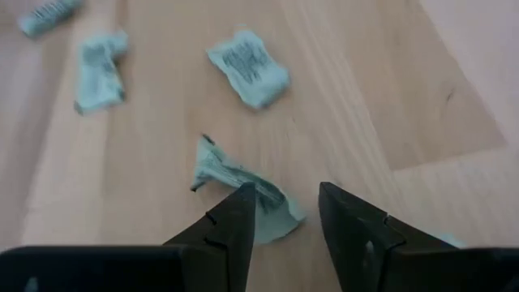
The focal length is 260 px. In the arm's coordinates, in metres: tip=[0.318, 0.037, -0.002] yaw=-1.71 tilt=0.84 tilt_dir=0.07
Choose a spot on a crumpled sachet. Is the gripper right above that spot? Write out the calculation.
Crumpled sachet: at (228, 175)
Where the gripper would land: (288, 196)
Offset right in the picture: about -0.025 m
Offset up in the picture: about 0.009 m
Picture right, in the arm's axes = (cos(yaw), sin(yaw)) = (cos(-1.71), sin(-1.71)) = (-0.139, -0.990)
Picture up, in the arm's axes = (-sin(yaw), cos(yaw)) = (0.990, -0.139)
Move = offset right * picture right + offset up * picture up = -0.025 * (-0.139, -0.990) + 0.009 * (0.990, -0.139) = (0.012, 0.023) m
New position = tip + move = (0.318, 0.037) + (0.012, 0.023) = (0.330, 0.060) m
Length of the move = sqrt(0.012^2 + 0.023^2) = 0.026 m
Lined up (within 0.02 m)? 0.026 >= 0.02, so no
